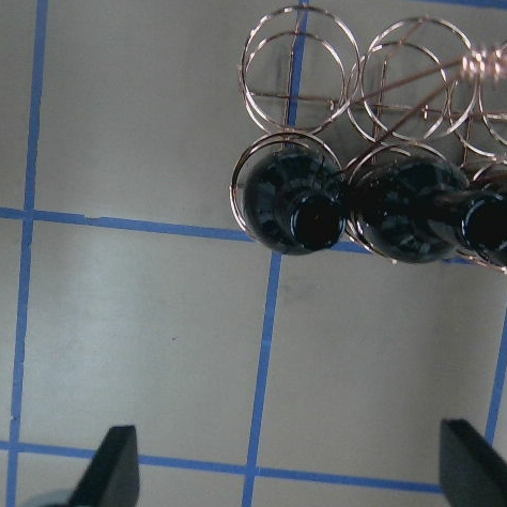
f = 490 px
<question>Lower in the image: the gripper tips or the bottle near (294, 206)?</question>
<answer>the gripper tips</answer>
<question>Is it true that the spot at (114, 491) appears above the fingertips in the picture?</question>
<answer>no</answer>
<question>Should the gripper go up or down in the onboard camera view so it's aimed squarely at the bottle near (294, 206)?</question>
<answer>up</answer>
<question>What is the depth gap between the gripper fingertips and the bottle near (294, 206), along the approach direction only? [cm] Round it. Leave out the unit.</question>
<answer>8</answer>
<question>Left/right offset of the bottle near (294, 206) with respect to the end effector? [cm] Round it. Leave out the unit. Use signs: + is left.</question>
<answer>-1</answer>
